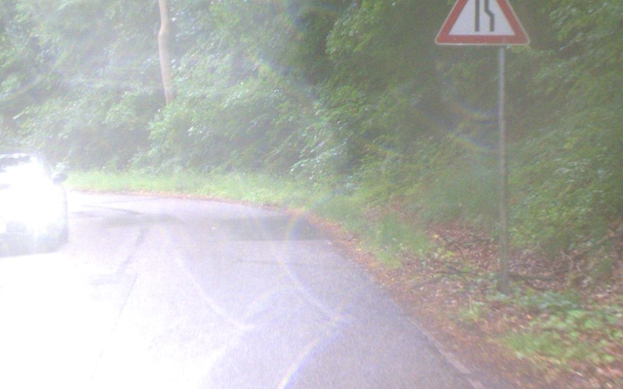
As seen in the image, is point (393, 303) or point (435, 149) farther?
point (435, 149)

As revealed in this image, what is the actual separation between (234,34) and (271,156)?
21.5 ft

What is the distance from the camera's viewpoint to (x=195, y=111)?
66.0 meters

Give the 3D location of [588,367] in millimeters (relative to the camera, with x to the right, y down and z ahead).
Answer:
(1725, 1070, 12928)

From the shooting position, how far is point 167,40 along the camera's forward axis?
71.1 meters

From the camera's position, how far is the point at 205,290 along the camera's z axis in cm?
1940

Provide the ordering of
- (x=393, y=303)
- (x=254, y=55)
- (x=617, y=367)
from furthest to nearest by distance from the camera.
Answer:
(x=254, y=55)
(x=393, y=303)
(x=617, y=367)

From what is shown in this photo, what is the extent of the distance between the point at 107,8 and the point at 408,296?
5966 centimetres

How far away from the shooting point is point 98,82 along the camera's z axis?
77799mm

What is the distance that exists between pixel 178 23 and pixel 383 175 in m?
22.2

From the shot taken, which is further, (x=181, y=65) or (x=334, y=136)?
(x=181, y=65)

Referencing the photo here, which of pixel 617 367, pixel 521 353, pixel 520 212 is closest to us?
pixel 617 367

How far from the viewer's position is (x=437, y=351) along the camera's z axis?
48.0 feet

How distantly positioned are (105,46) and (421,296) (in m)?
59.0

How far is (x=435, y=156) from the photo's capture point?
4602cm

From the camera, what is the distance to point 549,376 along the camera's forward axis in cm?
1279

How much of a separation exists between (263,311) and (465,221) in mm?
13807

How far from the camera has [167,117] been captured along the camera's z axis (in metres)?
70.3

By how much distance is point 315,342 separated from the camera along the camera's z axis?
1513 cm

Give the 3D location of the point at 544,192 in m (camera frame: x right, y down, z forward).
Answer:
(3.08, -0.03, 27.46)

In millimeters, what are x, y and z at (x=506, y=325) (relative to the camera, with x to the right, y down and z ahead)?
(1478, 987, 15766)

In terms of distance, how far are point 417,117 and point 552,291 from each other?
28.0 m

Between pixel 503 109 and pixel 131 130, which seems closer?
pixel 503 109
